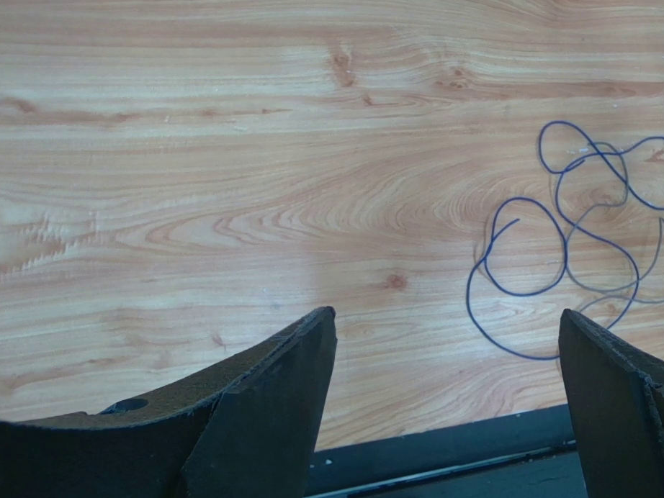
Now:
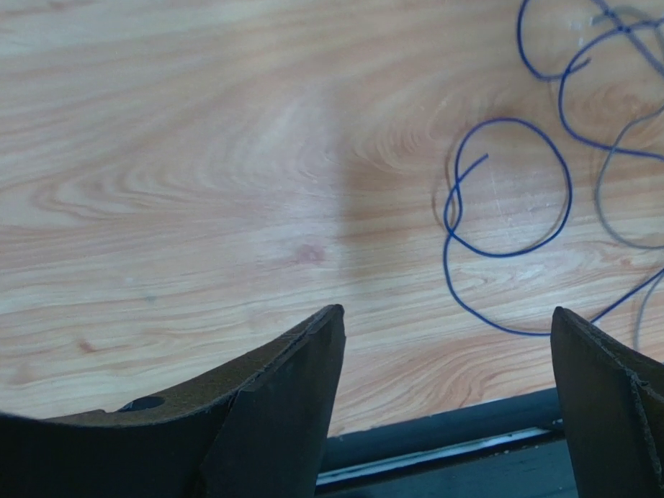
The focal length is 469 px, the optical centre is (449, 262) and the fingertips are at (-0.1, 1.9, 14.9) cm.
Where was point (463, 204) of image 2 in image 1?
[501, 254]
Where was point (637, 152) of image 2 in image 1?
[612, 231]
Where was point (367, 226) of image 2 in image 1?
[438, 265]
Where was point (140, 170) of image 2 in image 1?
[291, 212]
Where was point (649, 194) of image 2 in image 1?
[622, 259]
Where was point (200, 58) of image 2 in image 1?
[344, 148]
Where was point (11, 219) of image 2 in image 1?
[194, 238]
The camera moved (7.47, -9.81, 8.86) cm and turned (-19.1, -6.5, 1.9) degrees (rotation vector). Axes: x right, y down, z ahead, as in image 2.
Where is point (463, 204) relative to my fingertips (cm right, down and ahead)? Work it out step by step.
Match in image 1: (501, 254)
Lens distortion: small
Without the rotation = (501, 254) rotated by (19.1, 6.5, -1.9) degrees = (559, 86)
Shift in y = 86 - 204 = -118 px
Pixels from centre = 86 - 262 = -176 px
Depth = (focal length · move down - pixels from centre · move ahead) / shift = (469 · (-9.81) - (-176) · 8.86) / (-118) = (-4600.89 - (-1559.36)) / (-118) = -3041.53 / (-118) = 25.8 cm
Right of the camera = (x - centre x) · depth / focal length = (463 - 449) · 25.8 / 469 = 0.8 cm
Down from the camera = (y - centre y) · depth / focal length = (204 - 262) · 25.8 / 469 = -3.2 cm
Offset = (right, down, depth) - fingertips = (0.8, -3.2, 25.8) - (-0.1, 1.9, 14.9) = (0.9, -5.1, 10.9) cm
Between the fingers? no
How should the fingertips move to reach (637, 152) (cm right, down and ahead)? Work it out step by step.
Match in image 1: (612, 231)
Lens distortion: small
Without the rotation = (612, 231) rotated by (19.1, 6.5, -1.9) degrees = (688, 50)
Shift in y = 50 - 152 = -102 px
Pixels from centre = 50 - 262 = -212 px
Depth = (focal length · move down - pixels from centre · move ahead) / shift = (469 · (-9.81) - (-212) · 8.86) / (-102) = (-4600.89 - (-1878.32)) / (-102) = -2722.57 / (-102) = 26.7 cm
Right of the camera = (x - centre x) · depth / focal length = (637 - 449) · 26.7 / 469 = 10.7 cm
Down from the camera = (y - centre y) · depth / focal length = (152 - 262) · 26.7 / 469 = -6.3 cm
Offset = (right, down, depth) - fingertips = (10.7, -6.3, 26.7) - (-0.1, 1.9, 14.9) = (10.8, -8.2, 11.8) cm
Between the fingers? no
